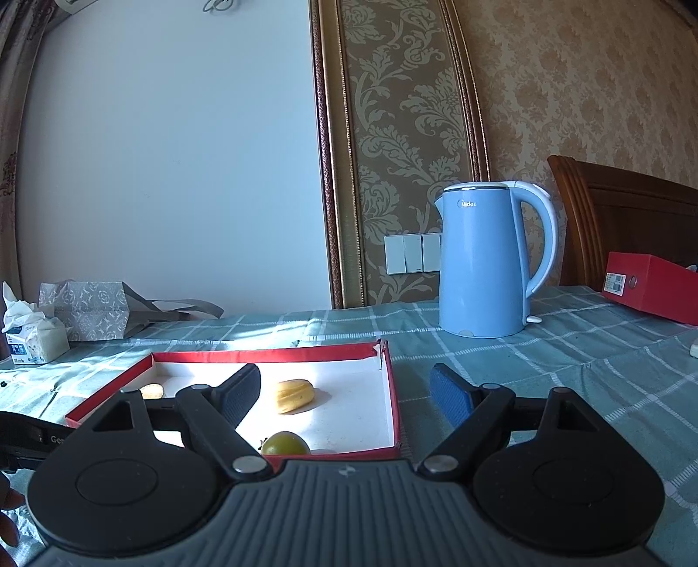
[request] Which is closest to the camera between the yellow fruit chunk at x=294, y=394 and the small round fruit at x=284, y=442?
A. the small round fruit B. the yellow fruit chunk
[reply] A
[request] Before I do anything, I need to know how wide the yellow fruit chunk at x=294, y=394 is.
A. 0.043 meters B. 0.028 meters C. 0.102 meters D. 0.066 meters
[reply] B
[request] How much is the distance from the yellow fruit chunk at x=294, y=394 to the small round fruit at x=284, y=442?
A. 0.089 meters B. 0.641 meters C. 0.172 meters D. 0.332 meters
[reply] A
